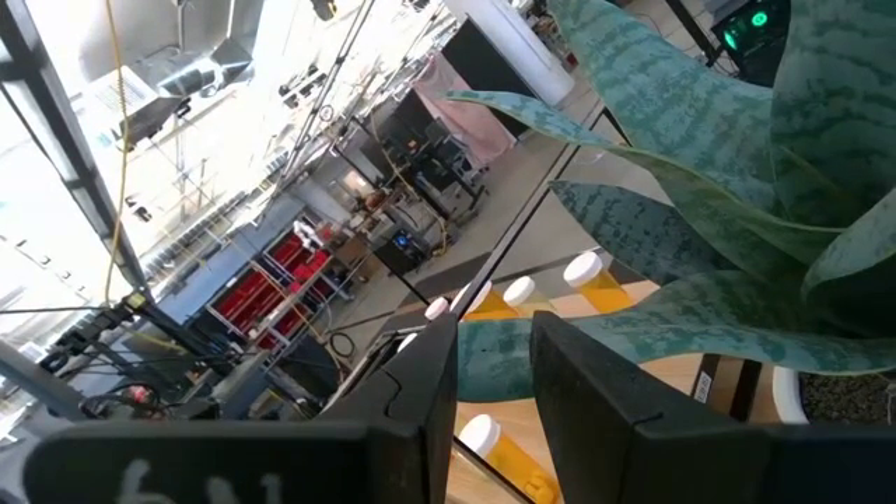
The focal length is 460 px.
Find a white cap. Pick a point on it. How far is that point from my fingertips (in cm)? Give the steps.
Where the fingertips would meet: pixel (498, 332), depth ≈ 10.9 cm
White cap: pixel (585, 265), depth ≈ 31.6 cm
Forward = object depth − fingertip depth = 31.6 − 10.9 = 20.7 cm
Right of the fingertips ≈ 8.1 cm
Down from the fingertips ≈ -1.1 cm
Straight-line distance = √(forward² + right² + down²) = √(20.7² + 8.1² + (-1.1)²) = 22.3 cm
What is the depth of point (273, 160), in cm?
468.3
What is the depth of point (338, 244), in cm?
472.1
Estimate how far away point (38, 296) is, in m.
3.700
